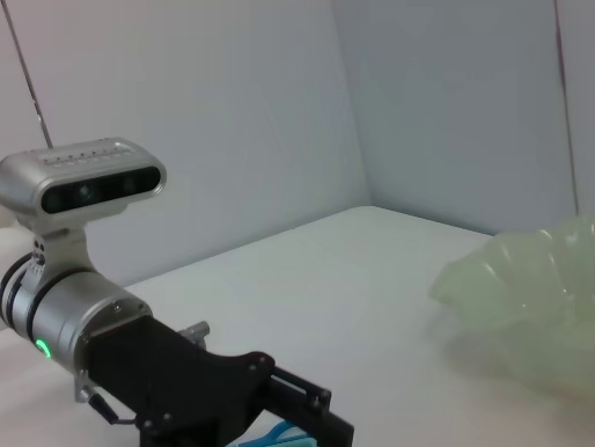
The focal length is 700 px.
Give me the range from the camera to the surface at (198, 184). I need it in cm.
It's about 88.5 cm away.

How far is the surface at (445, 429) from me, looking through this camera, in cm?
I'd estimate 44.1 cm.

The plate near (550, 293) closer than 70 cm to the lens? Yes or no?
Yes.

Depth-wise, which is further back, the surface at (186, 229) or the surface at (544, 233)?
It's the surface at (186, 229).

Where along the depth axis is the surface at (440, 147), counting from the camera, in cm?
Looks like 80.3 cm.

